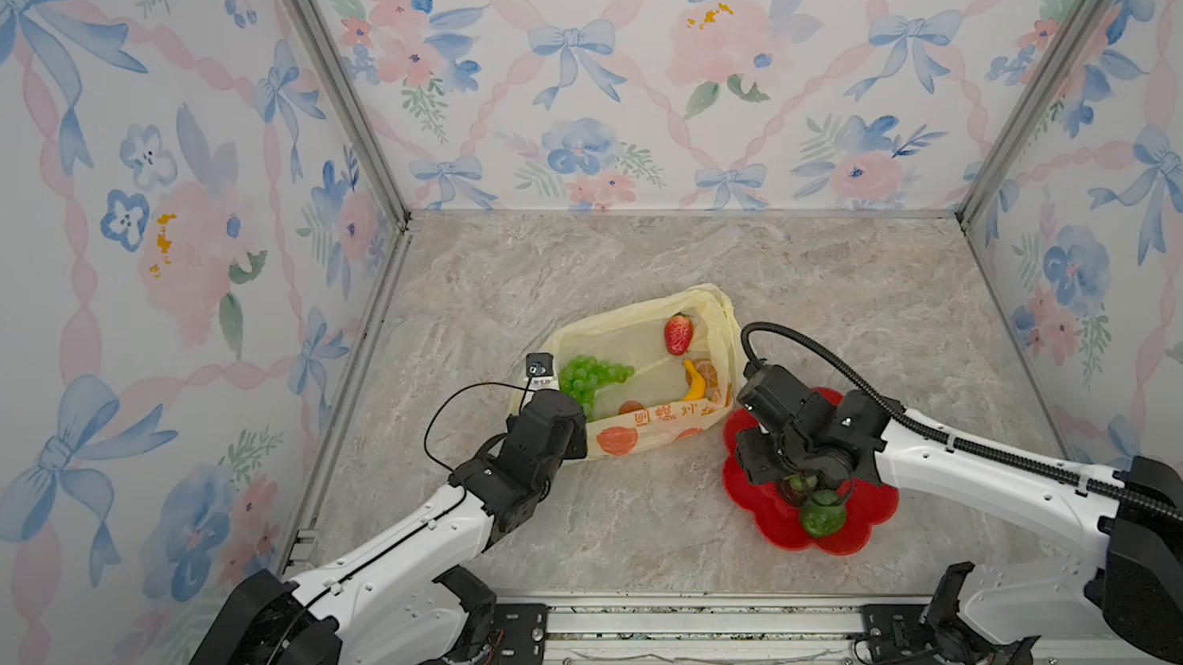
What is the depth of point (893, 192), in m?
1.23
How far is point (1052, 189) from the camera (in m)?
1.03
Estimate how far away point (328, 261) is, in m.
1.02
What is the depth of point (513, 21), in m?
0.95
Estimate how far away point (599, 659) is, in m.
0.74
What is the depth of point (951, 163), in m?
1.18
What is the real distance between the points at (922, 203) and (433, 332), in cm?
101.7
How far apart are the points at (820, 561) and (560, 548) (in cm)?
35.9
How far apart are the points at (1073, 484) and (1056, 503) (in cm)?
2.1
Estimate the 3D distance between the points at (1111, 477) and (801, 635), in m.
0.47
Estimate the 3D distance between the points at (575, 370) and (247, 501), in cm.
47.2
